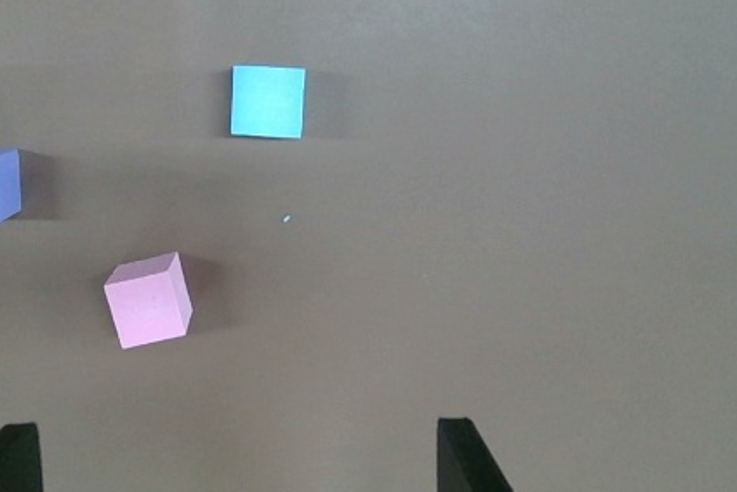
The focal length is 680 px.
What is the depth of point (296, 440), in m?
0.689
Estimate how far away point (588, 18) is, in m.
0.608
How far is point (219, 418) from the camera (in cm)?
68.5
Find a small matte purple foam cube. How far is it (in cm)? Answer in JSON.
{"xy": [146, 289], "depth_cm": 58.8}
